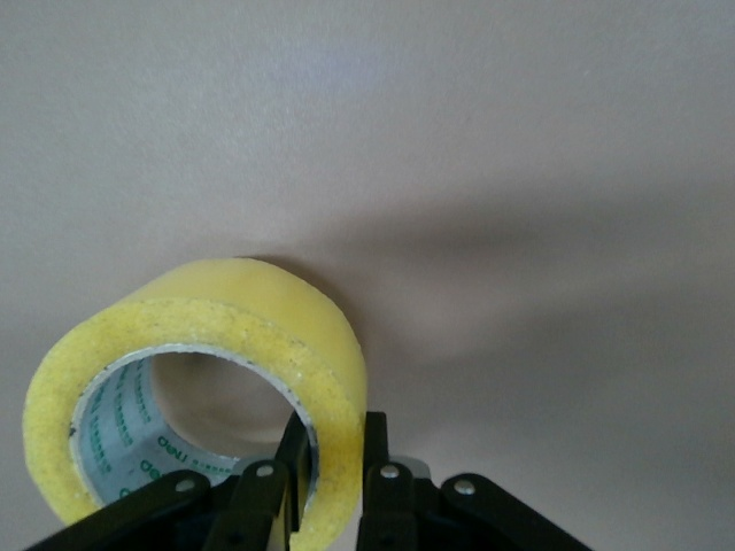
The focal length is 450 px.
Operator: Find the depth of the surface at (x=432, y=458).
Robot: 0.210m
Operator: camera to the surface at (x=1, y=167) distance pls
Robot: 0.180m
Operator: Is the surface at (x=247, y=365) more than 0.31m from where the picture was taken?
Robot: No
